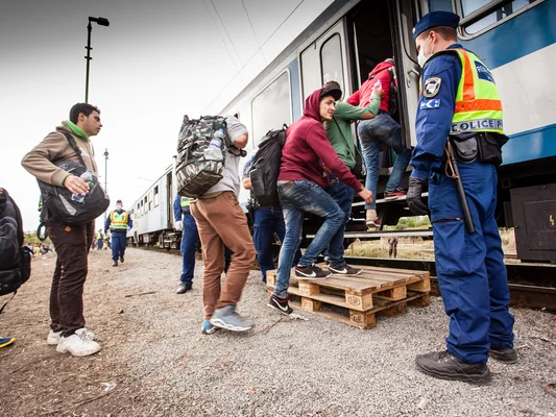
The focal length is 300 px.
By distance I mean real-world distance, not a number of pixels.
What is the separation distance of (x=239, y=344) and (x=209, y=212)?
1.03 m

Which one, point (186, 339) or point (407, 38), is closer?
point (186, 339)

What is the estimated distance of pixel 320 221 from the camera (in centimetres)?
473

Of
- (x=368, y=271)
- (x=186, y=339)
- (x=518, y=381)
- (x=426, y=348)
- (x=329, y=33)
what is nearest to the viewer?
(x=518, y=381)

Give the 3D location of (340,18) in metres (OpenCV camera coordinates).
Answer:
(0.89, -2.71, 4.29)

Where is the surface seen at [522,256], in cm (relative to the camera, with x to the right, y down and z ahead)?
(210, 42, 258)

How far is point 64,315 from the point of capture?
7.58ft

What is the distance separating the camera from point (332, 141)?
3.26m

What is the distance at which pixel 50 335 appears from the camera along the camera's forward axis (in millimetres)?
2573

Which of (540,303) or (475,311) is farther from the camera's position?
(540,303)

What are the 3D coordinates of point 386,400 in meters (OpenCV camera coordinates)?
(0.53, 0.93, 1.46)

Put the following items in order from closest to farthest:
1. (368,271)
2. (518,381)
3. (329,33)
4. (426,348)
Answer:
(518,381)
(426,348)
(368,271)
(329,33)

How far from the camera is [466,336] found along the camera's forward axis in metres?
1.60

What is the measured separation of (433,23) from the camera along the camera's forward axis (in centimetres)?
190

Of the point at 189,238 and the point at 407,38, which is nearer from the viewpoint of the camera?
the point at 407,38

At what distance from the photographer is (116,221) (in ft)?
29.8

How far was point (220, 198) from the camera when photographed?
2379 millimetres

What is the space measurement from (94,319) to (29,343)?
2.13 ft

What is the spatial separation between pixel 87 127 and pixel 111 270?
6.51 metres

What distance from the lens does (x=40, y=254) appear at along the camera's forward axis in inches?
773

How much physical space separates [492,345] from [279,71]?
518 centimetres

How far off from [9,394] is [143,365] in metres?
0.71

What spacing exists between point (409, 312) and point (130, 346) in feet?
7.90
